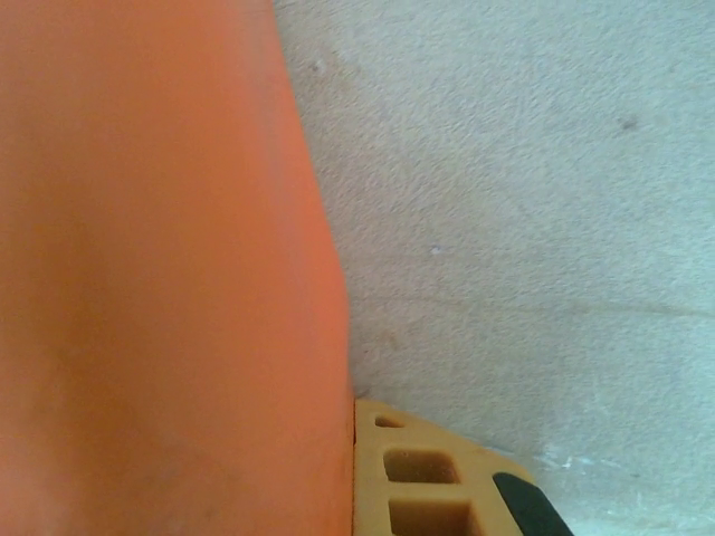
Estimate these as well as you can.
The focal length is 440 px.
Question: how far is pixel <583, 239> from the paper @ <158, 280> in real life
I need it in inches. Round it.
Answer: 3 inches

Question: Estimate depth: the paper @ <158, 280>. I need it in inches. Round it.
Answer: 3 inches

Question: How far is pixel <600, 399> from pixel <358, 61>? I need it in inches. Round it.
Answer: 3 inches

Question: Range to pixel <358, 61>? I need it in inches. Round it.
Answer: 3 inches

Question: I'd like the distance from the camera to pixel <547, 218>. I need it in inches. Round it.
Answer: 3 inches

